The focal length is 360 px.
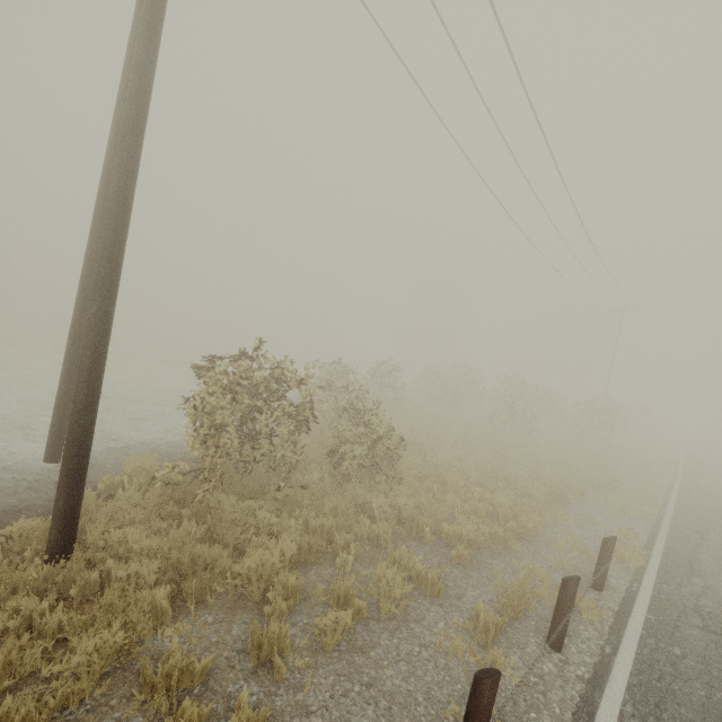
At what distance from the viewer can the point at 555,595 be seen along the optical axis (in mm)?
6027

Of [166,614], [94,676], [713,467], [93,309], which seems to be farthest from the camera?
[713,467]

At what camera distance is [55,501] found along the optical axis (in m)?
4.47

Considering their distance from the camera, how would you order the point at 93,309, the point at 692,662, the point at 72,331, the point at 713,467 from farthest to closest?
the point at 713,467 > the point at 72,331 > the point at 692,662 > the point at 93,309

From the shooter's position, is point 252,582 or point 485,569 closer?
point 252,582

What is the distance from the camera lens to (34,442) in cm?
823

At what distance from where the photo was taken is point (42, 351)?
1914 centimetres

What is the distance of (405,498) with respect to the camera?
7992 millimetres

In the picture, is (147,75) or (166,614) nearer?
(166,614)

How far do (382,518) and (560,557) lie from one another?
3613 millimetres

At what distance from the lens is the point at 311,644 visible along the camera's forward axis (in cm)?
416

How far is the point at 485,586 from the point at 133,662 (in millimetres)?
5033

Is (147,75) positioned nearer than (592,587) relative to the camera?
Yes

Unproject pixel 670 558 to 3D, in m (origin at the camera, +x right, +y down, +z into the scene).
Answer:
(7.14, 4.56, 8.32)

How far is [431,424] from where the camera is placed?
693 inches

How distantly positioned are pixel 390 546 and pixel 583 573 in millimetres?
4180

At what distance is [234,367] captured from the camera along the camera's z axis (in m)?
7.36
